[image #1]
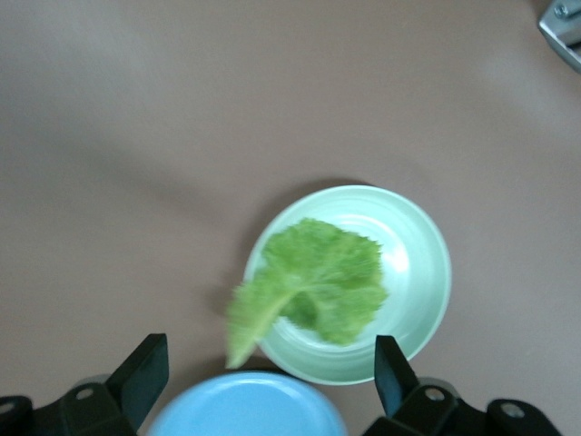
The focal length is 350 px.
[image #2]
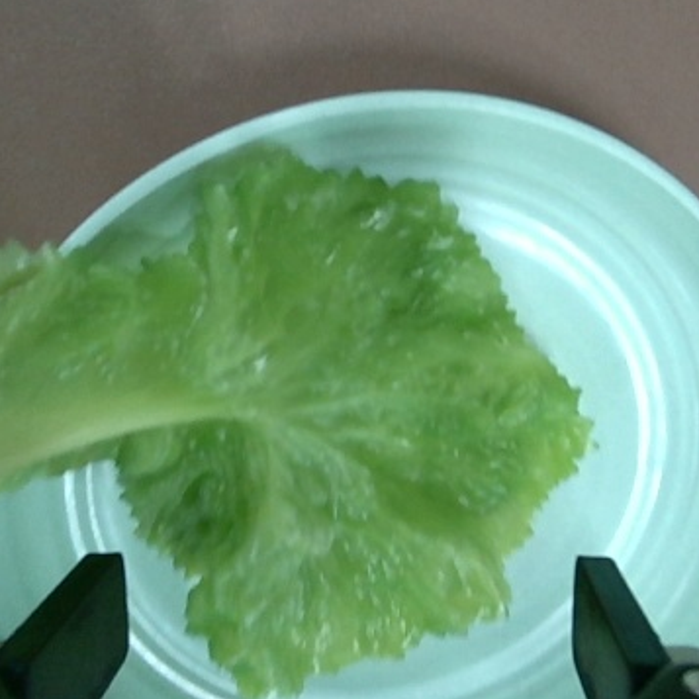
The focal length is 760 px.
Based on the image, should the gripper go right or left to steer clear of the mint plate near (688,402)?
Left
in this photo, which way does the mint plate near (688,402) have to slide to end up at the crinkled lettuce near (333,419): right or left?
Left
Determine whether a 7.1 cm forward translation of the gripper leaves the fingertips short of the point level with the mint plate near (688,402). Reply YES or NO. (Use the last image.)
NO
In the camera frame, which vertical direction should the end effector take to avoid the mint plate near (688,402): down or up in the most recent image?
Down
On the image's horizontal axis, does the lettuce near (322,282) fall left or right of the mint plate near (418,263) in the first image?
Left
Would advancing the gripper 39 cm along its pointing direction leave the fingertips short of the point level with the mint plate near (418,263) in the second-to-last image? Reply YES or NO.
NO
